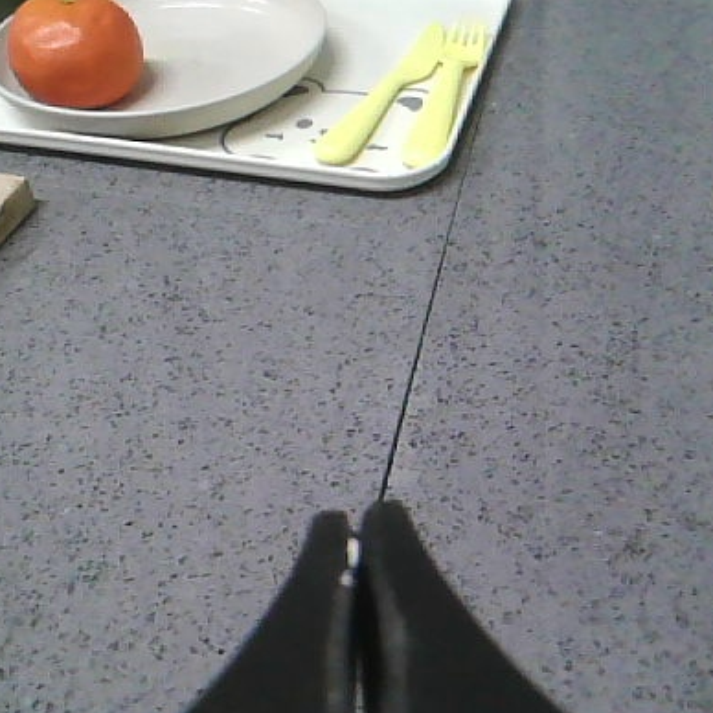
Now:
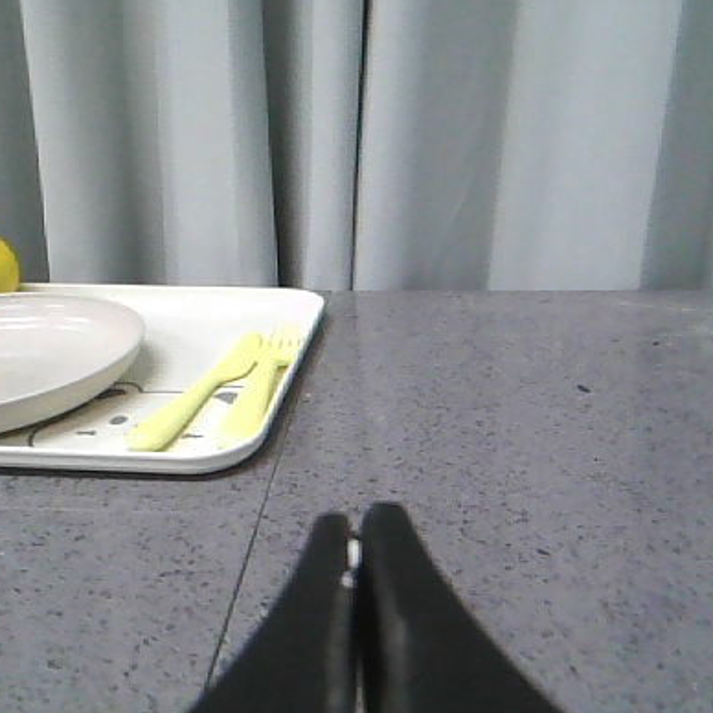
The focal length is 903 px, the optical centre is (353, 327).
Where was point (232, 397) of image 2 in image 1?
[416, 104]
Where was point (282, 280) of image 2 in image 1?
out of view
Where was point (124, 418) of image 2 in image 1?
[309, 121]
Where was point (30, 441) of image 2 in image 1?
[222, 142]
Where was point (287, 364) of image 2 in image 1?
[473, 67]
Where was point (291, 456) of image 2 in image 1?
[476, 176]
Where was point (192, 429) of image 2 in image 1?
[376, 139]
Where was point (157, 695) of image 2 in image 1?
[361, 414]
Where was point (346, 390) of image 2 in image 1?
[534, 100]
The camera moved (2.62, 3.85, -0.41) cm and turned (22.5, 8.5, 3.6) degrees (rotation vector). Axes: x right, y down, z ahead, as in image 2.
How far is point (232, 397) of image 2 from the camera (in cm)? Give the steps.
Same point in image 1: (416, 104)
Lens distortion: small
Without the rotation = (416, 104) rotated by (-22.5, -8.5, -3.6) degrees = (277, 465)
Disparity in y = 465 − 397 = 68 px
Pixels from centre = 465 − 327 = 138 px
Depth = (focal length × move down − pixels from centre × move ahead) ÷ disparity = (903 × 3.85 − 138 × (-0.41)) ÷ 68 = (3476.55 − (-56.58)) ÷ 68 = 3533.13 ÷ 68 = 52.0 cm
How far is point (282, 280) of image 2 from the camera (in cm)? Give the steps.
Same point in image 1: out of view, so can't triangulate
Depth ≈ 75.1 cm
